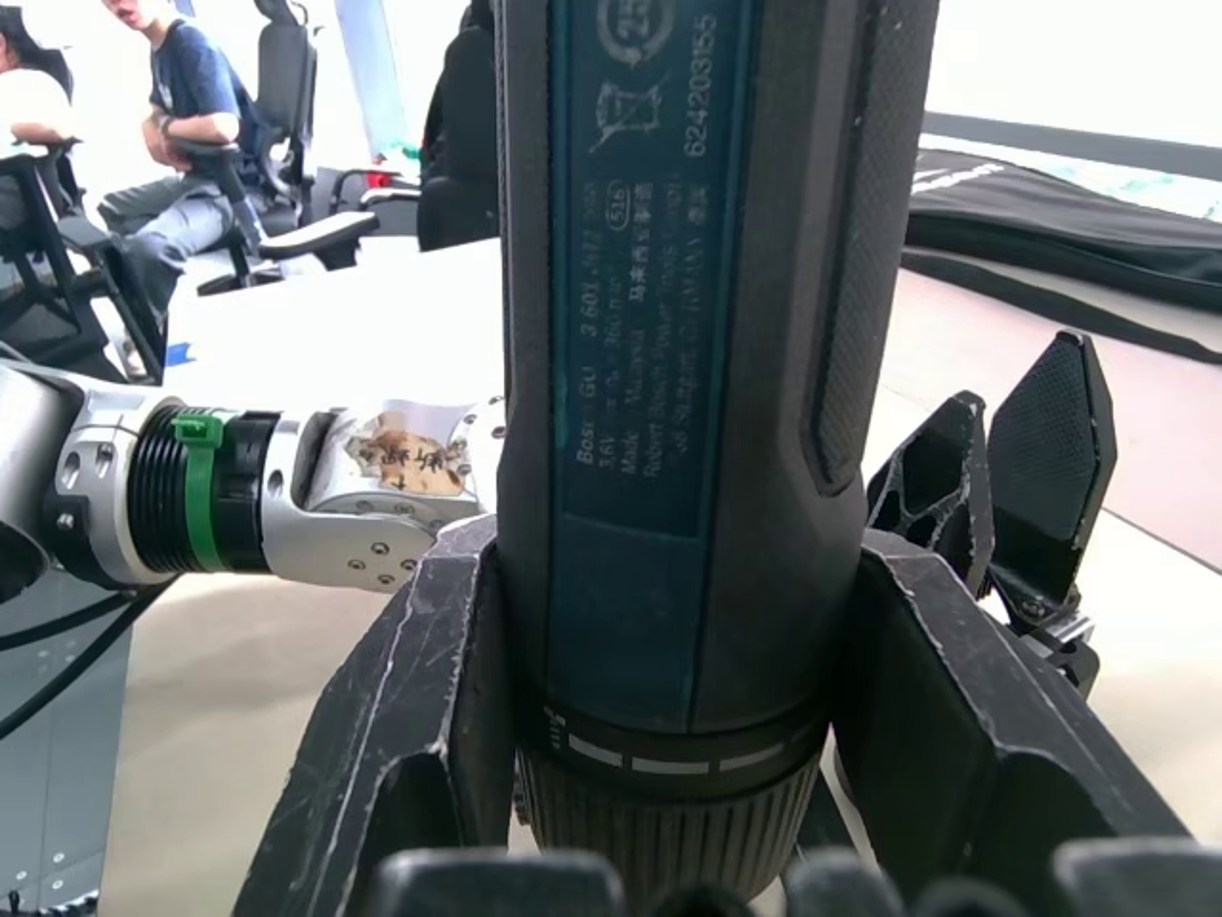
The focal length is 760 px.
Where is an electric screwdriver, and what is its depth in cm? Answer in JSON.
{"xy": [711, 153], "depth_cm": 5.7}
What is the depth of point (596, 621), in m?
0.07
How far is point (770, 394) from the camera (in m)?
0.06
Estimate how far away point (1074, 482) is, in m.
0.16
